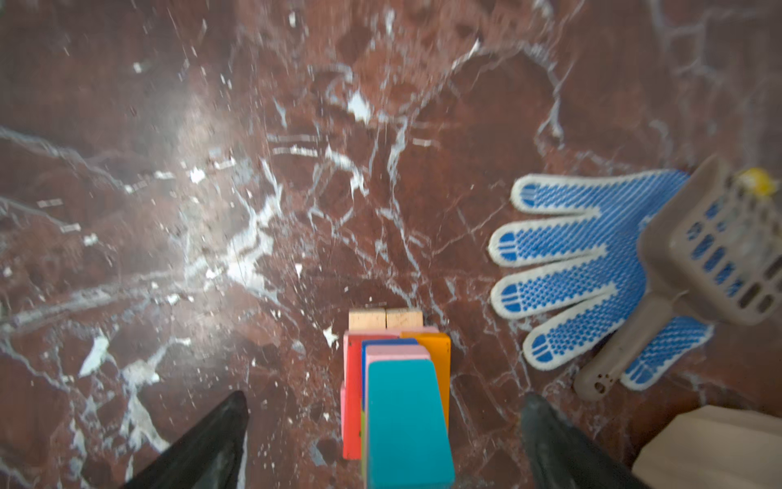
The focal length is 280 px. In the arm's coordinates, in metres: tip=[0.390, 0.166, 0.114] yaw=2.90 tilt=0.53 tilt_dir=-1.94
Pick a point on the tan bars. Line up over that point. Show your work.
Tan bars: at (385, 318)
Spot straight below the gripper: (373, 376)
Error right in the image ≈ 0.012 m
Error up in the image ≈ 0.011 m
Image right, in the arm's axes = (cos(yaw), sin(yaw)) = (cos(2.90), sin(2.90)) = (-0.971, 0.239)
Image up, in the arm's axes = (-sin(yaw), cos(yaw)) = (-0.239, -0.971)
Move = error right × image right + error up × image up = 0.012 × (-0.971, 0.239) + 0.011 × (-0.239, -0.971) = (-0.014, -0.008) m
Target = tip + move = (0.390, 0.166) + (-0.014, -0.008) = (0.376, 0.158) m
Length of the move = √((-0.014)² + (-0.008)²) = 0.016 m
Lined up to begin with (within 0.02 m)? 0.016 < 0.02, so yes
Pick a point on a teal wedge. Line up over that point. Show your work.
Teal wedge: at (406, 423)
Spot straight below the gripper: (373, 376)
Error right in the image ≈ 0.012 m
Error up in the image ≈ -0.014 m
Image right, in the arm's axes = (cos(yaw), sin(yaw)) = (cos(2.90), sin(2.90)) = (-0.971, 0.239)
Image up, in the arm's axes = (-sin(yaw), cos(yaw)) = (-0.239, -0.971)
Move = error right × image right + error up × image up = 0.012 × (-0.971, 0.239) + (-0.014) × (-0.239, -0.971) = (-0.008, 0.016) m
Target = tip + move = (0.390, 0.166) + (-0.008, 0.016) = (0.382, 0.182) m
Length of the move = √((-0.008)² + 0.016²) = 0.018 m
Lined up to begin with (within 0.02 m)? 0.018 < 0.02, so yes
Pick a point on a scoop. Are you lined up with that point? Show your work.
Scoop: at (697, 262)
Spot straight below the gripper: (373, 376)
Error right in the image ≈ 0.220 m
Error up in the image ≈ 0.045 m
Image right, in the arm's axes = (cos(yaw), sin(yaw)) = (cos(2.90), sin(2.90)) = (-0.971, 0.239)
Image up, in the arm's axes = (-sin(yaw), cos(yaw)) = (-0.239, -0.971)
Move = error right × image right + error up × image up = 0.220 × (-0.971, 0.239) + 0.045 × (-0.239, -0.971) = (-0.224, 0.009) m
Target = tip + move = (0.390, 0.166) + (-0.224, 0.009) = (0.166, 0.175) m
Length of the move = √((-0.224)² + 0.009²) = 0.224 m
Lined up (within 0.02 m)? 0.224 ≥ 0.02, so no
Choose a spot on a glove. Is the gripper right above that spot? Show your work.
Glove: at (593, 271)
Spot straight below the gripper: (373, 376)
Error right in the image ≈ 0.166 m
Error up in the image ≈ 0.039 m
Image right, in the arm's axes = (cos(yaw), sin(yaw)) = (cos(2.90), sin(2.90)) = (-0.971, 0.239)
Image up, in the arm's axes = (-sin(yaw), cos(yaw)) = (-0.239, -0.971)
Move = error right × image right + error up × image up = 0.166 × (-0.971, 0.239) + 0.039 × (-0.239, -0.971) = (-0.171, 0.002) m
Target = tip + move = (0.390, 0.166) + (-0.171, 0.002) = (0.219, 0.168) m
Length of the move = √((-0.171)² + 0.002²) = 0.171 m
Lined up (within 0.02 m)? 0.171 ≥ 0.02, so no
